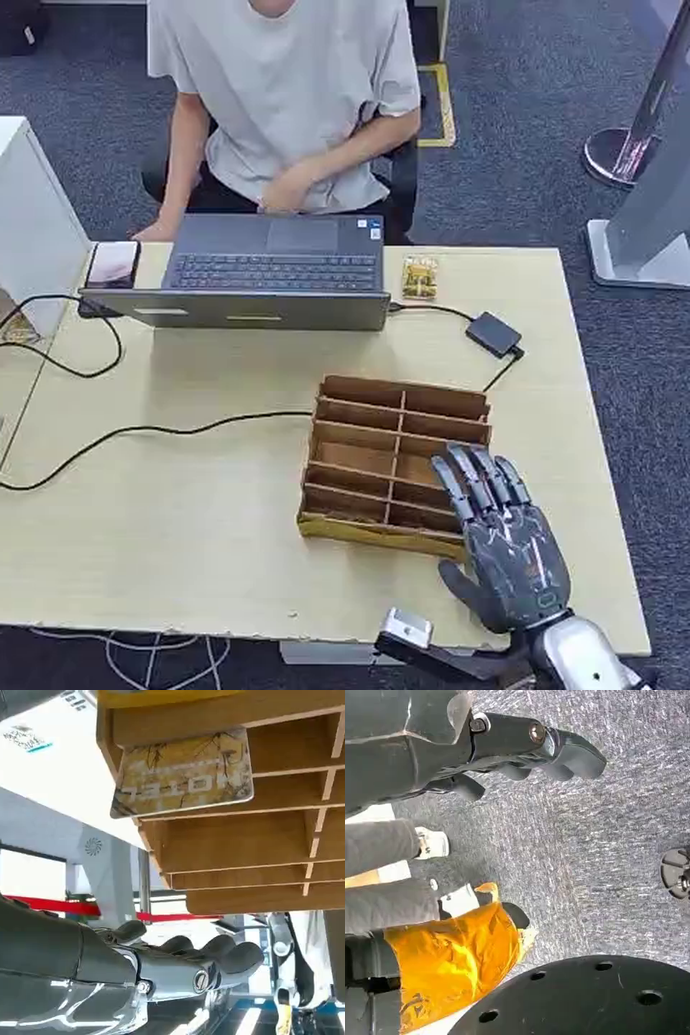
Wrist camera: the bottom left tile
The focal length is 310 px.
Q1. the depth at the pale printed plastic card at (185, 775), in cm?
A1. The camera is 12.6 centimetres from the pale printed plastic card at (185, 775).

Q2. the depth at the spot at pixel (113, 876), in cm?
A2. The camera is 147.0 centimetres from the spot at pixel (113, 876).

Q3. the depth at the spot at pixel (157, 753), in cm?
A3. The camera is 13.7 centimetres from the spot at pixel (157, 753).

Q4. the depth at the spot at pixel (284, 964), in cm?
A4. The camera is 175.8 centimetres from the spot at pixel (284, 964).

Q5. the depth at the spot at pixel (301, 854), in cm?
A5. The camera is 20.3 centimetres from the spot at pixel (301, 854).

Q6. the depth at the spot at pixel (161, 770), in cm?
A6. The camera is 13.1 centimetres from the spot at pixel (161, 770).

